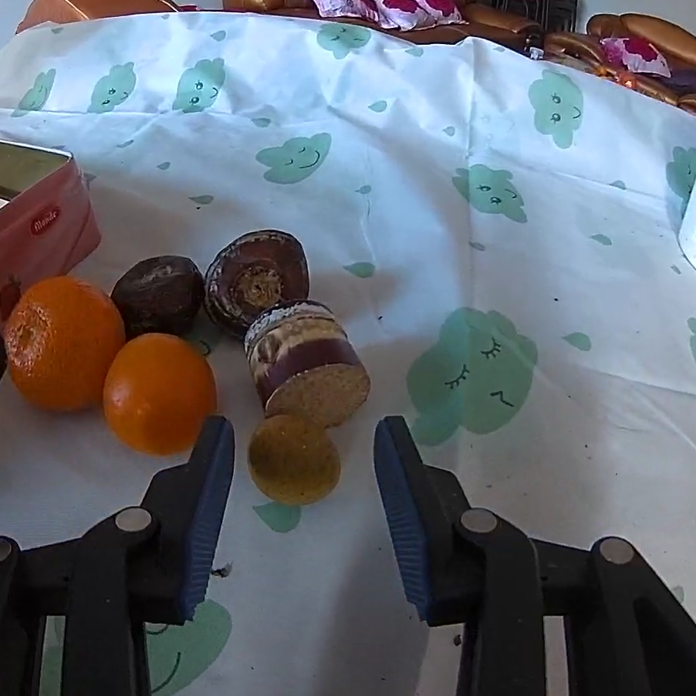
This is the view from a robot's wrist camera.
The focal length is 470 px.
Measure the width of the fruit seen at (292, 457) from the image.
Answer:
2.6 cm.
The fruit seen at (292, 457) — depth?
Answer:
12.5 cm.
Tell me the distance between the camera and the orange seen at (65, 328).
Answer:
13.6 cm.
